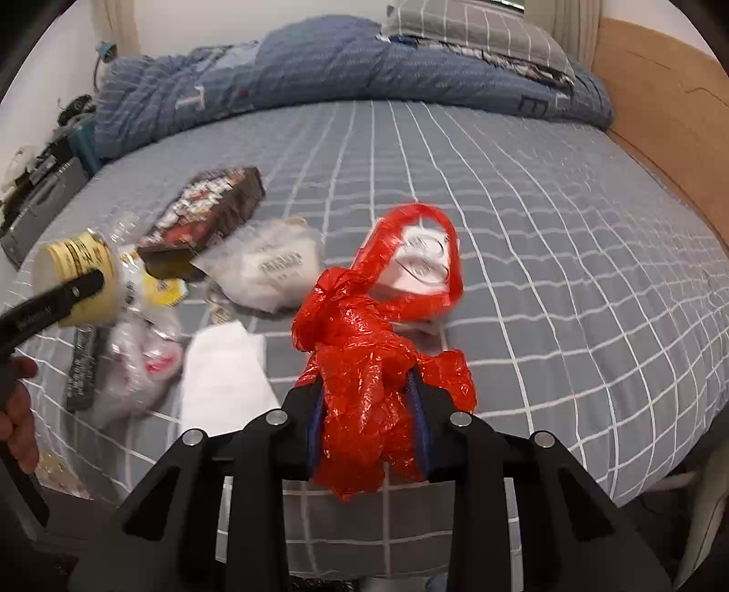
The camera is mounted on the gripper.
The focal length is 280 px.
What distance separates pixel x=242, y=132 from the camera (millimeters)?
562
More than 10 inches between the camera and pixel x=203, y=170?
Yes.
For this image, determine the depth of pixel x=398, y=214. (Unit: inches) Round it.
7
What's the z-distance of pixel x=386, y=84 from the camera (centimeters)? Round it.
63
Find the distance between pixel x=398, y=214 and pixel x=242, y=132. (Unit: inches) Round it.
25
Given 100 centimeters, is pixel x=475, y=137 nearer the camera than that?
Yes.
